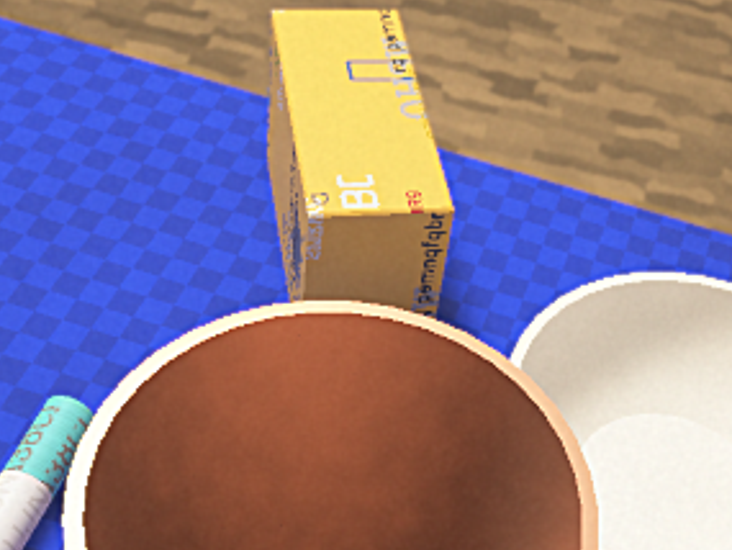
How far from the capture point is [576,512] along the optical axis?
9.01 inches

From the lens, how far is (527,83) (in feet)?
6.38

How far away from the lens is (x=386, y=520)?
0.29 metres

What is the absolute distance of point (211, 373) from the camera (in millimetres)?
253

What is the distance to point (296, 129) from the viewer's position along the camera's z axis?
0.36 metres

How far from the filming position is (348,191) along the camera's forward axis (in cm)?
34.9
